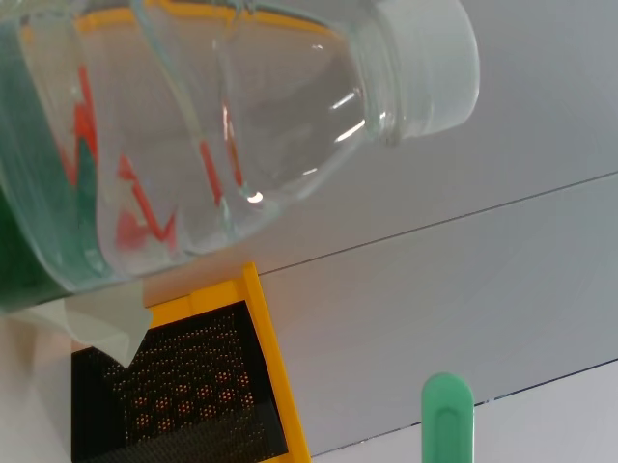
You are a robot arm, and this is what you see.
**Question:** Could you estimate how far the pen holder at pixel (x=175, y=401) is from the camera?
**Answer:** ~32.8 cm

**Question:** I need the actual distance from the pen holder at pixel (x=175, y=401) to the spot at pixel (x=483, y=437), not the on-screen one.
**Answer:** ~62.2 cm

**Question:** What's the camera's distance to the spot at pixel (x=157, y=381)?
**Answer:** ~33.8 cm

